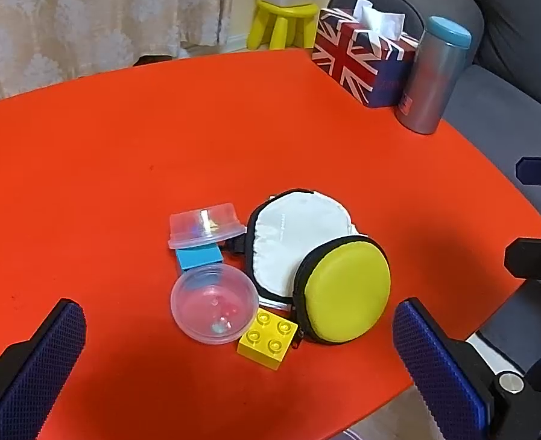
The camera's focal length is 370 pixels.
### please estimate depth for the yellow round zip pouch at pixel (346, 291)
Use mm.
approximately 242 mm

### Please identify which of the blue block at pixel (198, 259) and the red table at pixel (67, 179) is nearest the camera.
the blue block

### The grey tumbler at pixel (433, 73) farther than the yellow toy brick at pixel (268, 339) by? Use mm.
approximately 179 mm

### Say the depth of the spot at (537, 130). Use mm.
approximately 682 mm

### Please tell me the depth of the spot at (205, 220) as seen from the camera. Use mm.
approximately 267 mm

